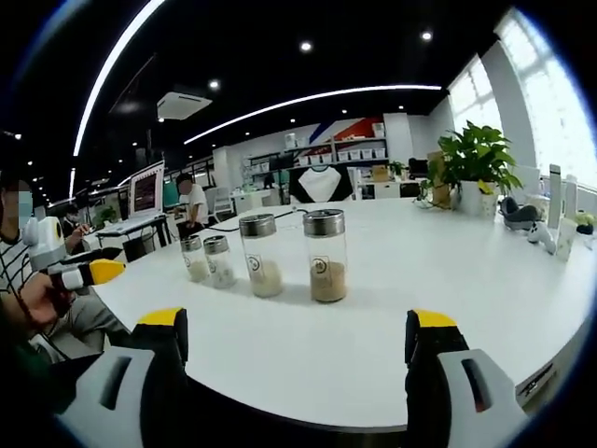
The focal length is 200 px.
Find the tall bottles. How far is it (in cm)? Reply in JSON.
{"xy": [260, 255], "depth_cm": 27.3}
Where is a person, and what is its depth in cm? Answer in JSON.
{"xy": [196, 201], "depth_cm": 229.0}
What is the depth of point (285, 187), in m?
4.81
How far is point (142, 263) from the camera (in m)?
0.47
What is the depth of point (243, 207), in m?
3.63
